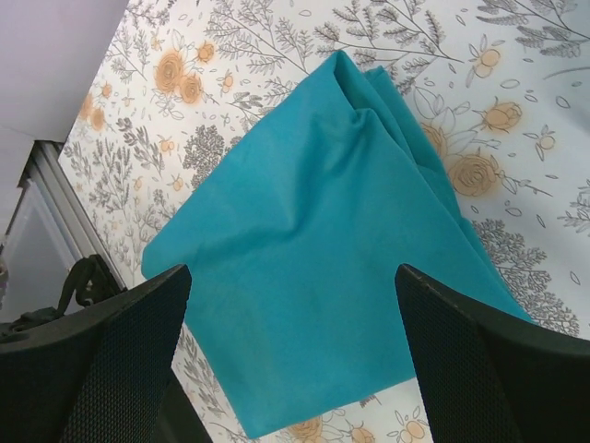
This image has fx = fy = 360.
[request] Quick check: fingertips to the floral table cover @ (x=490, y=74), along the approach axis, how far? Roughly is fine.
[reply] Looks like 14 centimetres.
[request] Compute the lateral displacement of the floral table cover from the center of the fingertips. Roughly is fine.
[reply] Maybe 12 centimetres right.
